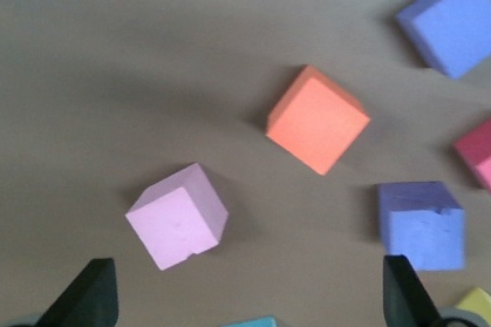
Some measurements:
Q1. Looking from the camera, should the label 'the orange block at (x=315, y=121) is on the left of the blue block at (x=456, y=25)' be rejected?
A1. No

Q2. Does a tool sliding straight from the orange block at (x=315, y=121) to the blue block at (x=456, y=25) move toward the image's left edge?
A2. No

